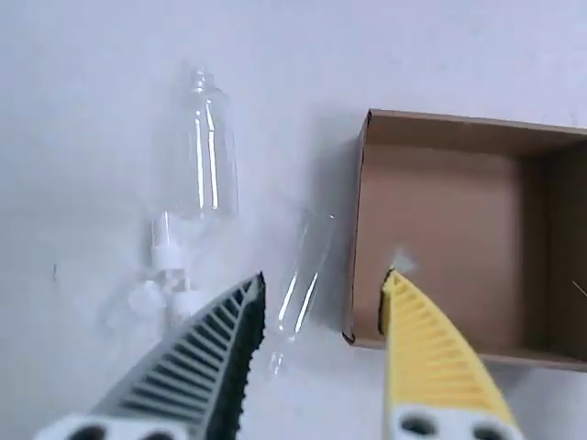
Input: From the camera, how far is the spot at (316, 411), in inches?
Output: 11.4 inches
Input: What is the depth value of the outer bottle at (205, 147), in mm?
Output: 323 millimeters
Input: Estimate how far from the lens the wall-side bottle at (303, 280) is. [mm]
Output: 307 millimeters
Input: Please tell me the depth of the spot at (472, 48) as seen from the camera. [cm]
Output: 34.6 centimeters
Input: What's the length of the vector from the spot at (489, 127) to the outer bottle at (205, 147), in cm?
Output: 20.6 centimeters
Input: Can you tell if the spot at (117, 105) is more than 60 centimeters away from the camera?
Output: nope
